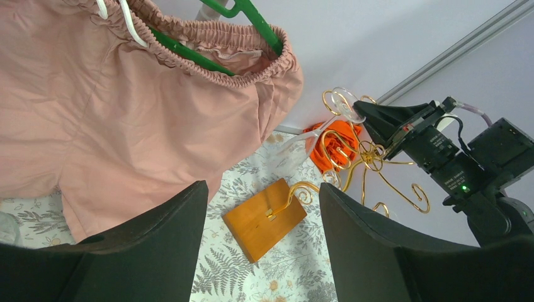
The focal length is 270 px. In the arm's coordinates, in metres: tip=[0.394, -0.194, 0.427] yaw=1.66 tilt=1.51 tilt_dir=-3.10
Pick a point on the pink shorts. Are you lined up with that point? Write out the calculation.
Pink shorts: pixel (128, 124)
Spot straight below the gripper: (118, 289)
Error right in the image ~ -0.074 m (measured parallel to the ground, though from here the point appears right of the landing spot)
Error up in the image ~ 0.153 m
Image right, in the arm's axes = (cos(yaw), sin(yaw)) = (cos(1.66), sin(1.66)) = (-0.089, 0.996)
Image up, in the arm's axes = (-sin(yaw), cos(yaw)) = (-0.996, -0.089)
Move = error right * image right + error up * image up = -0.074 * (-0.089, 0.996) + 0.153 * (-0.996, -0.089) = (-0.146, -0.087) m
Goal = tip + move = (0.394, -0.194) + (-0.146, -0.087) = (0.248, -0.281) m
Distance to move = sqrt((-0.146)**2 + (-0.087)**2) = 0.170 m
Lined up (within 0.02 m)? 0.170 >= 0.02, so no
